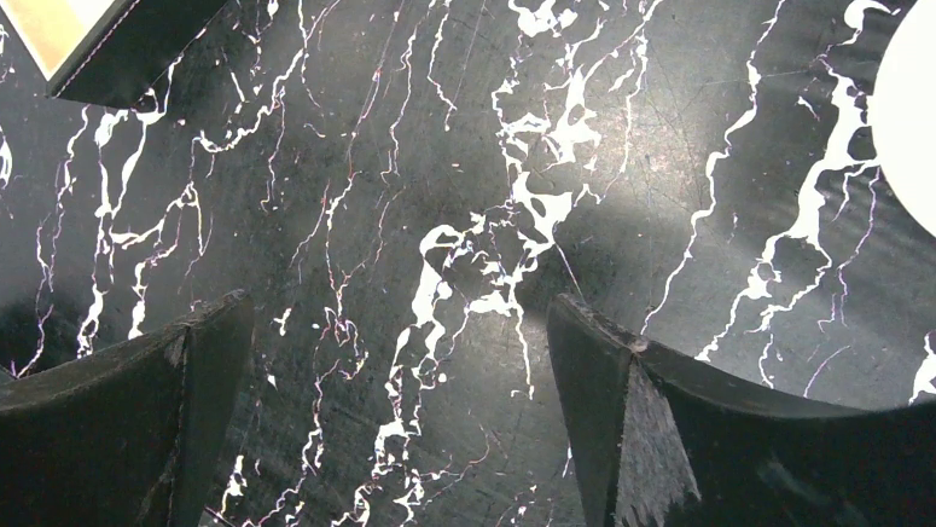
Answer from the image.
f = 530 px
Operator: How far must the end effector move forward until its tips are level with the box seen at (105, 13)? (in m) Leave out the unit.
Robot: 0.159
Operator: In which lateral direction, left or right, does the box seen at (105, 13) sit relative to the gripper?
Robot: left
